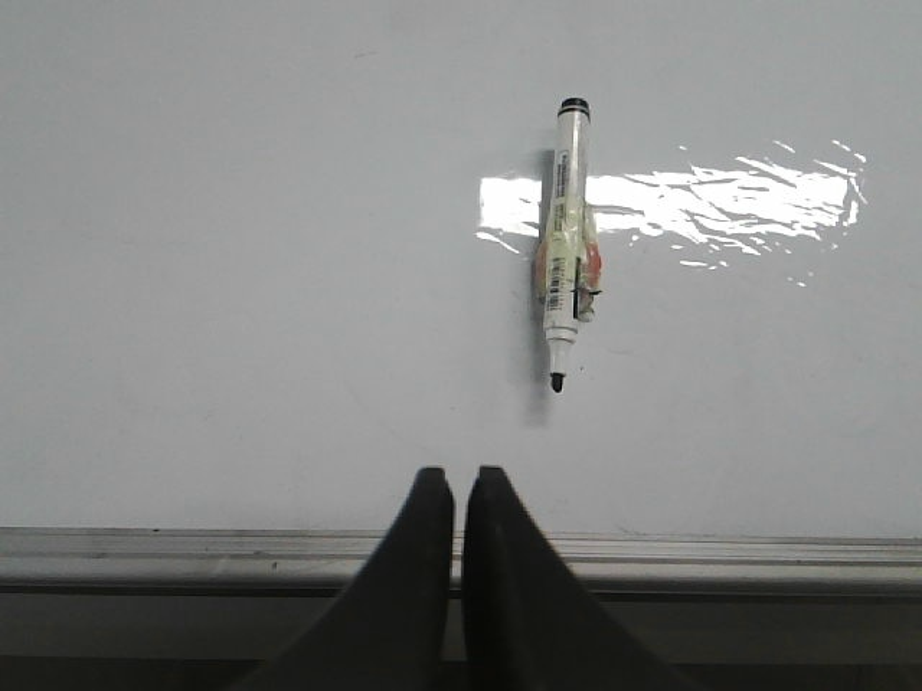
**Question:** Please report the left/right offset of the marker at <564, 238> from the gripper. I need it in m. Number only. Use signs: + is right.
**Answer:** 0.047

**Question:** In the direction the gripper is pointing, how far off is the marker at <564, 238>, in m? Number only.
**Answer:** 0.199

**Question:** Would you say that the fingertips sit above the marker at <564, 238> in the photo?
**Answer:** no

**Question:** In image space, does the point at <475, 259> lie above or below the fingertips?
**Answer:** above

